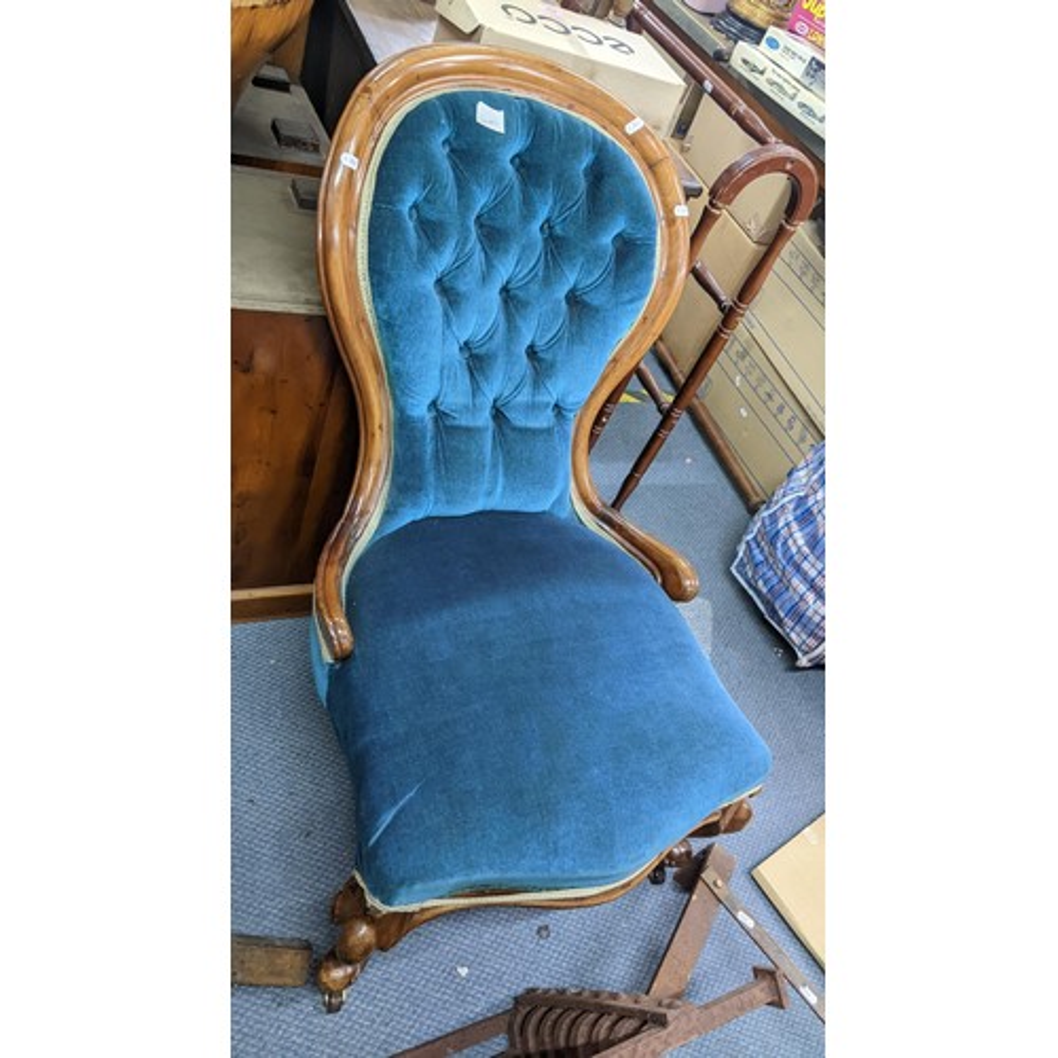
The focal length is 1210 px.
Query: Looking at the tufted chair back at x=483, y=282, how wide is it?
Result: 0.43 m.
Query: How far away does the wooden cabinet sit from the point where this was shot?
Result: 1.57 m.
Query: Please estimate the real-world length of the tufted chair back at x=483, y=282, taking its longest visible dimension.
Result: 0.78 m.
